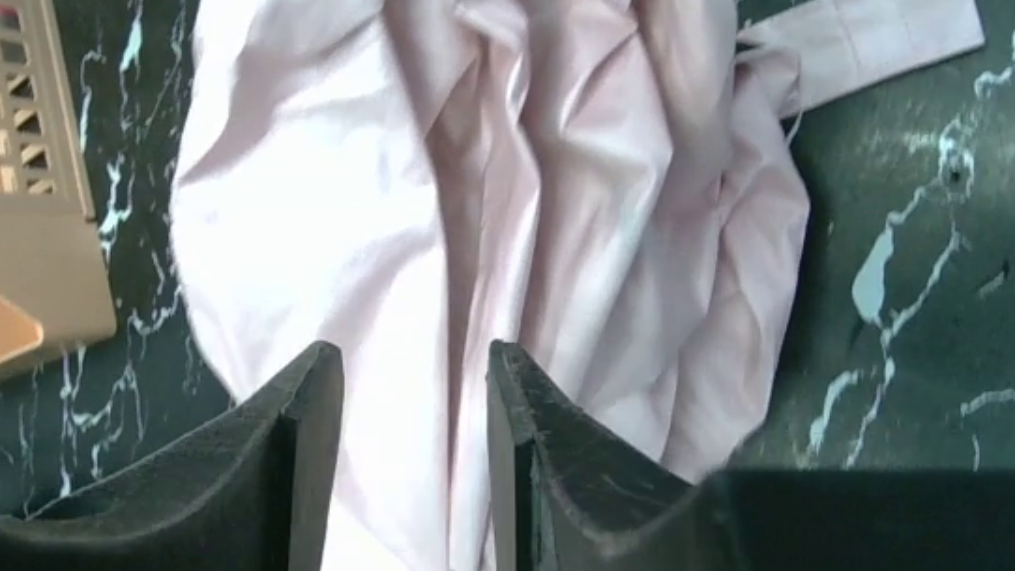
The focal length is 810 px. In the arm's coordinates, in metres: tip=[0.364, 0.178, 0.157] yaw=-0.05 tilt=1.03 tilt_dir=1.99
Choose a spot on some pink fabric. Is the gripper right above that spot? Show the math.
Pink fabric: pixel (487, 165)
Going straight down, the gripper lands at: (682, 315)
Error right in the picture ≈ -0.008 m
Error up in the picture ≈ 0.040 m
Picture right, in the arm's axes = (cos(yaw), sin(yaw)) = (cos(-0.05), sin(-0.05)) = (0.999, -0.050)
Picture up, in the arm's axes = (-sin(yaw), cos(yaw)) = (0.050, 0.999)
Move = error right * picture right + error up * picture up = -0.008 * (0.999, -0.050) + 0.040 * (0.050, 0.999) = (-0.006, 0.040) m
New position = tip + move = (0.364, 0.178) + (-0.006, 0.040) = (0.358, 0.218) m
Length of the move = sqrt((-0.006)^2 + 0.040^2) = 0.040 m
Lined up (within 0.02 m)? 0.040 >= 0.02, so no
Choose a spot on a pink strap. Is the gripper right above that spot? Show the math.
Pink strap: pixel (896, 21)
Going straight down, the gripper lands at: (682, 315)
Error right in the picture ≈ 0.063 m
Error up in the picture ≈ 0.084 m
Picture right, in the arm's axes = (cos(yaw), sin(yaw)) = (cos(-0.05), sin(-0.05)) = (0.999, -0.050)
Picture up, in the arm's axes = (-sin(yaw), cos(yaw)) = (0.050, 0.999)
Move = error right * picture right + error up * picture up = 0.063 * (0.999, -0.050) + 0.084 * (0.050, 0.999) = (0.067, 0.081) m
New position = tip + move = (0.364, 0.178) + (0.067, 0.081) = (0.431, 0.259) m
Length of the move = sqrt(0.067^2 + 0.081^2) = 0.105 m
Lined up (within 0.02 m)? 0.105 >= 0.02, so no
